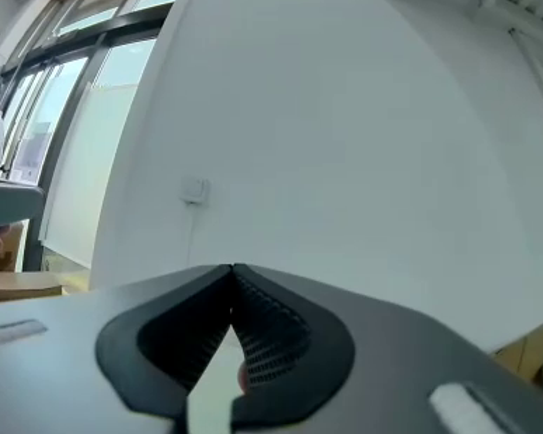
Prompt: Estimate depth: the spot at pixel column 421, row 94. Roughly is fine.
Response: I'd say 69 cm.

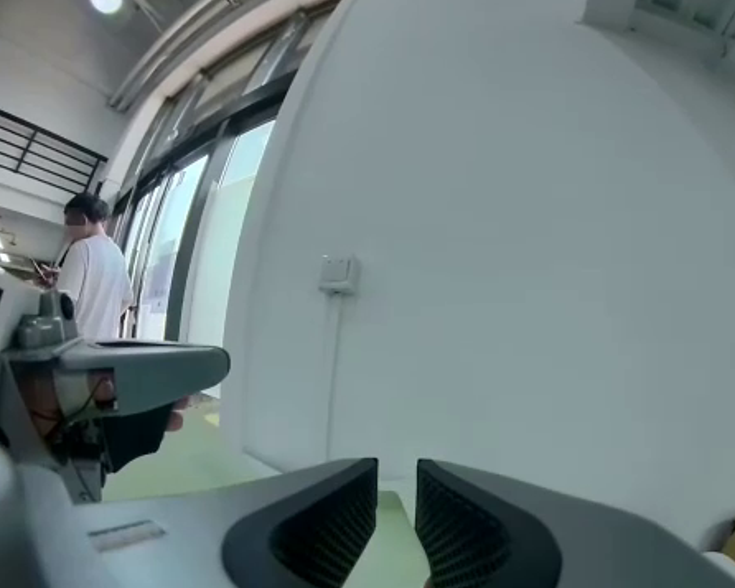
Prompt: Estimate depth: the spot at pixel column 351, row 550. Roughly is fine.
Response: I'd say 7 cm.

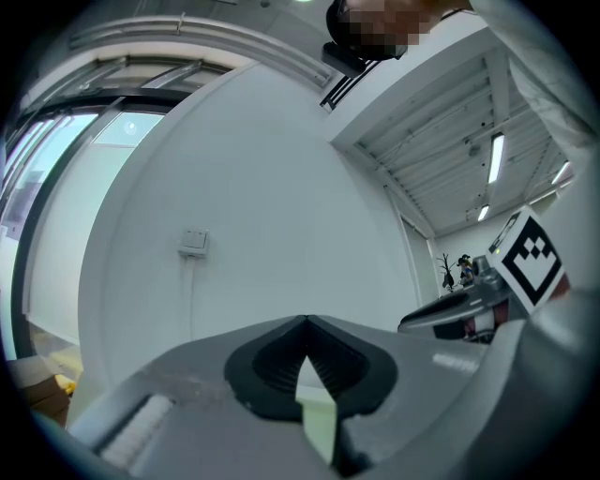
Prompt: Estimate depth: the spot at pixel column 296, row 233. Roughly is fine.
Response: I'd say 63 cm.

